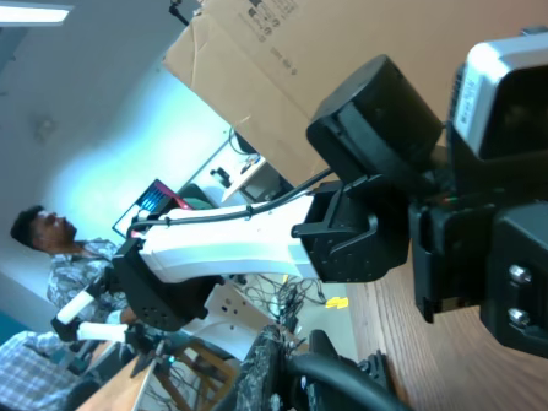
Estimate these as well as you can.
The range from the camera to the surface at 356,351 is 80.8 cm.
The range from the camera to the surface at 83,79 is 402.0 cm.
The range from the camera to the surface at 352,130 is 23.5 cm.
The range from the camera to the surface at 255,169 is 395.5 cm.
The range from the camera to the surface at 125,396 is 195.2 cm.
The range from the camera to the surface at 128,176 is 441.0 cm.
